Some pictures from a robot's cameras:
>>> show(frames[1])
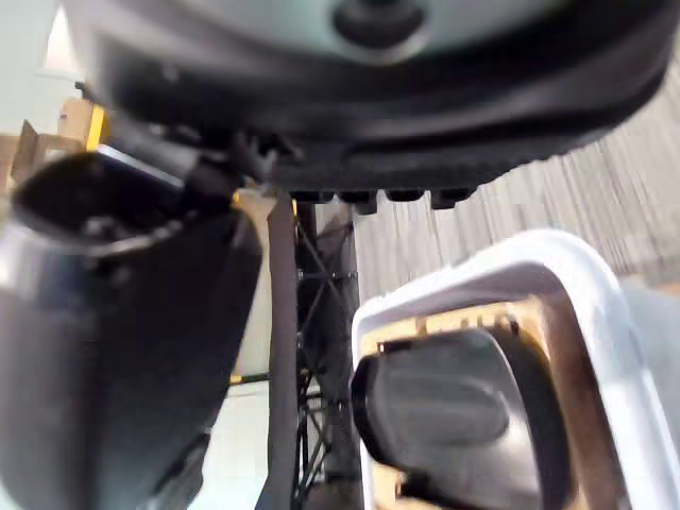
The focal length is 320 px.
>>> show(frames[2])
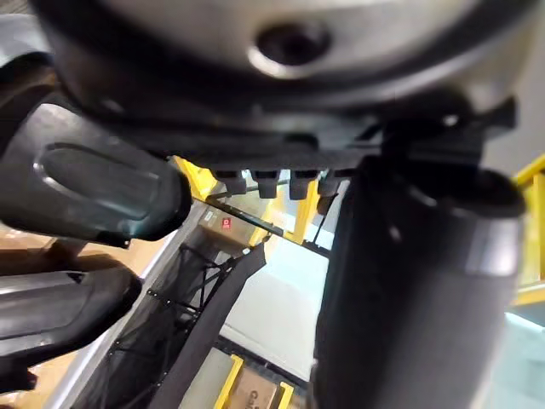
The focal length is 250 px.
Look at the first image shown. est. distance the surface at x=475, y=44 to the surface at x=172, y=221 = 2 inches
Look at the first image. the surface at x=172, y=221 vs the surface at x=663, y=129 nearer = the surface at x=172, y=221
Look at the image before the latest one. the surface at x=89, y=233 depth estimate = 2 inches
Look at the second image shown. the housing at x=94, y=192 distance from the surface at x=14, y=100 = 4 inches
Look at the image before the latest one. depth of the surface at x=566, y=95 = 2 inches
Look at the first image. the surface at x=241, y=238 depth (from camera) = 3 inches
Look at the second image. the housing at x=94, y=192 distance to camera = 11 inches
